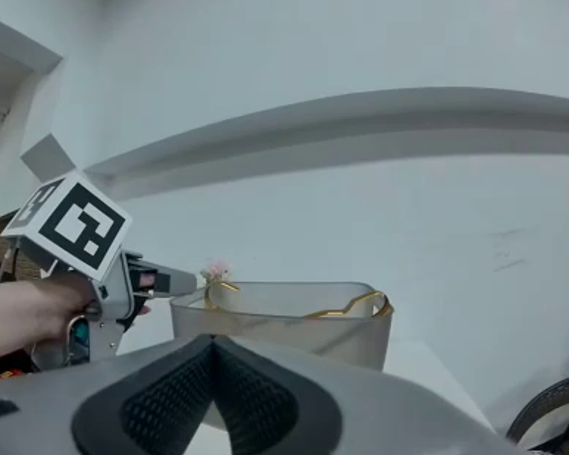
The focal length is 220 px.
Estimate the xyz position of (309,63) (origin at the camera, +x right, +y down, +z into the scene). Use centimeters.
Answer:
(10.6, -50.1, 62.1)

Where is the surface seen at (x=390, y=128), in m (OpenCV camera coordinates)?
(0.375, -0.329, 0.740)

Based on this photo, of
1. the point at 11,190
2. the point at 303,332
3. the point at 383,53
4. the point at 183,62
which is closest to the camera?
the point at 303,332

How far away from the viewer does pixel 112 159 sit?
718mm

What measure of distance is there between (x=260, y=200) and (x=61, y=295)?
687 mm

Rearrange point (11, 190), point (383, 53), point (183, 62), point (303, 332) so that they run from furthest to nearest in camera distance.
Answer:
1. point (11, 190)
2. point (183, 62)
3. point (383, 53)
4. point (303, 332)

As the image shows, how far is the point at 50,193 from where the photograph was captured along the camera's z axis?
0.098 m

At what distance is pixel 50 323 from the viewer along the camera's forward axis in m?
0.103

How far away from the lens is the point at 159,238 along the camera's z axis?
0.817 meters

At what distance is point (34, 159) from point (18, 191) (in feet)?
2.651

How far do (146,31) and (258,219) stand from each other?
111.3 centimetres

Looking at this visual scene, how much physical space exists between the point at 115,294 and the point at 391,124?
2.913 feet

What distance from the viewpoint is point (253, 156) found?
79.3 centimetres

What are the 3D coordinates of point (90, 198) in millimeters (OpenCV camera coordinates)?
(-142, -23, 123)

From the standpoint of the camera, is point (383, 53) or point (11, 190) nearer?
point (383, 53)

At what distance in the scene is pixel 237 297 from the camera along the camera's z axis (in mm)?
558

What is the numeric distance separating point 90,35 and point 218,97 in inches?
45.97

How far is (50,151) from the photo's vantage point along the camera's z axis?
621 mm

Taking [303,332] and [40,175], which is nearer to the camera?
[303,332]

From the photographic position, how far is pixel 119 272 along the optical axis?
13.9 centimetres

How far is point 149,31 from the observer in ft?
2.436

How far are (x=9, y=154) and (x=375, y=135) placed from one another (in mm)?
2875

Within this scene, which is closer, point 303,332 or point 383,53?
point 303,332
